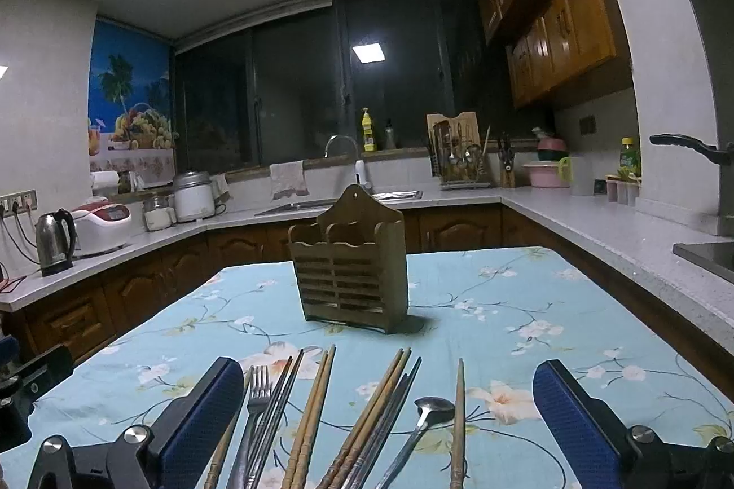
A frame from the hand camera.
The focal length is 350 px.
Edge to edge, how wide is the slatted wooden utensil caddy at x=349, y=258 in centimeters? -> 15.8cm
The metal spoon at x=436, y=411 to the slatted wooden utensil caddy at x=349, y=258, how far in centimeters? -> 22.3cm
distance from the fork at x=258, y=401 to the yellow bottle at x=368, y=121 in centimeters? -> 185.9cm
